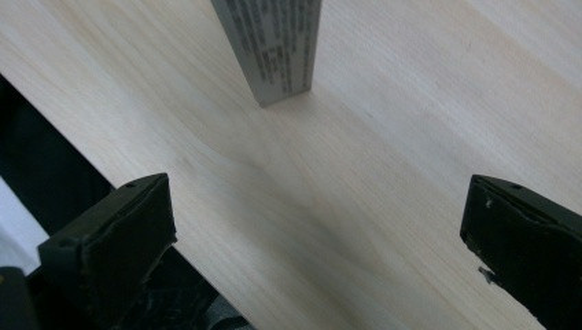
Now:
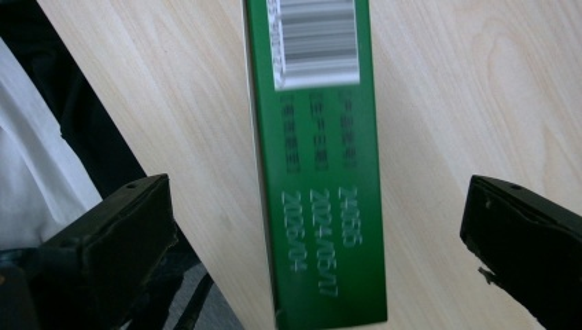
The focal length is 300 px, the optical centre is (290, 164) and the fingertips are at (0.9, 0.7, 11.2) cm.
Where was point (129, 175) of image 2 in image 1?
[74, 183]
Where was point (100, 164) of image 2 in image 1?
[31, 175]
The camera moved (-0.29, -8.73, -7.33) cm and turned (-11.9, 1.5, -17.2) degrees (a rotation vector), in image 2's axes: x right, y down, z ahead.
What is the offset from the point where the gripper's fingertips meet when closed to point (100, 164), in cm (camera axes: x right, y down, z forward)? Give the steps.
Match in image 1: (31, 175)
Lens distortion: small
Corrected for the turn = (31, 175) rotated by (11.9, -1.5, 17.2) degrees = (24, 28)
Disparity in y = 28 - 164 = -136 px
Pixels from centre = 28 - 164 = -136 px
Depth = (focal length * move down - pixels from centre * move ahead) / disparity = (300 * (-8.73) - (-136) * (-7.33)) / (-136) = (-2619 - 996.88) / (-136) = -3615.88 / (-136) = 26.6 cm
Right of the camera ≈ -17.0 cm
Down from the camera ≈ 0.0 cm
Offset = (right, down, depth) - fingertips = (-17.0, 0.0, 26.6) - (0.9, 0.7, 11.2) = (-17.9, -0.7, 15.4) cm
Would closing now pinch that exact spot? no
